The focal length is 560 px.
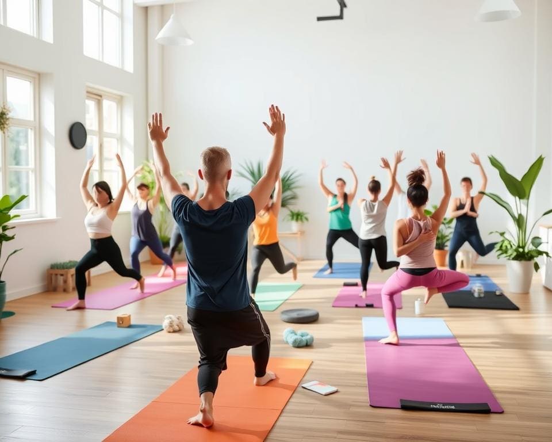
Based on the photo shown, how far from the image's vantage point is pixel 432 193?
27.8ft

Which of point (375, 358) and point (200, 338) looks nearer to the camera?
point (200, 338)

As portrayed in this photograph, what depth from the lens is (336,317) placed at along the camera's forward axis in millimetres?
5039

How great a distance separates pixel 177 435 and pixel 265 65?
7.19 meters

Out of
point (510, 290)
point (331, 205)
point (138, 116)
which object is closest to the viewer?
point (510, 290)

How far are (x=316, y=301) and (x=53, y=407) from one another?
126 inches

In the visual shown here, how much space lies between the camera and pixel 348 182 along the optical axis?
8742 mm

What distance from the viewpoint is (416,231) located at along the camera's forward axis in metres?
3.88

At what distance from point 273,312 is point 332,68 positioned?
4778 millimetres

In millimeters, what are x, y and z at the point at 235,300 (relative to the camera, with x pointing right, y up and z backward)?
(-191, -375, -2641)

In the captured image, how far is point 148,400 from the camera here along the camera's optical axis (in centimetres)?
311

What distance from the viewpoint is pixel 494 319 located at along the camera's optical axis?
4930 millimetres

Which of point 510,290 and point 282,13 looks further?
point 282,13

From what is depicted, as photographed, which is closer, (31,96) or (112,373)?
(112,373)

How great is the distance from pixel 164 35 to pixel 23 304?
3.23 meters

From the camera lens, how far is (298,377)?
11.2 ft

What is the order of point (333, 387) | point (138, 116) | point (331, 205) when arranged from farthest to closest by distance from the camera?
point (138, 116) → point (331, 205) → point (333, 387)

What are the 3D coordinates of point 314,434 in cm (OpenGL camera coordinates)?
(18, -100, -263)

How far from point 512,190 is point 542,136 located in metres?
2.41

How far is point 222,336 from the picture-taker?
268cm

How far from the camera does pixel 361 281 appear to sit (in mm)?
6109

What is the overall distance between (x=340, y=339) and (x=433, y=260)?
94 centimetres

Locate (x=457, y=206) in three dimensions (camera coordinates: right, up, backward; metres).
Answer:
(2.23, 0.18, -6.90)
